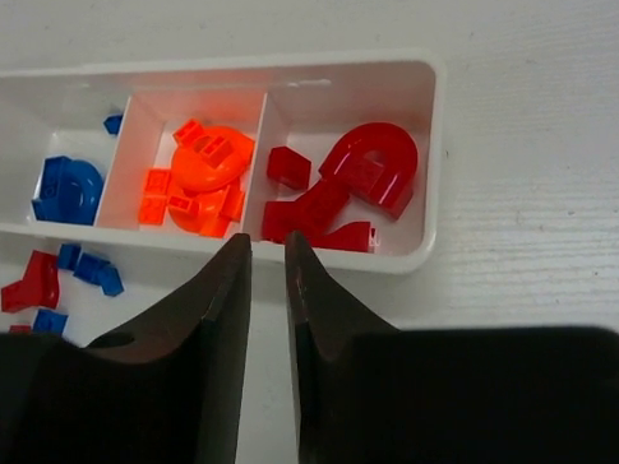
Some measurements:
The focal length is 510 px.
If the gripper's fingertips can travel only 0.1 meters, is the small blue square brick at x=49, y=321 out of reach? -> yes
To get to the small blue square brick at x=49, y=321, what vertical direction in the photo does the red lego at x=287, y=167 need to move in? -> down
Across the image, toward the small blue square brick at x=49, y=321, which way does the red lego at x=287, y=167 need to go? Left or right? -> left
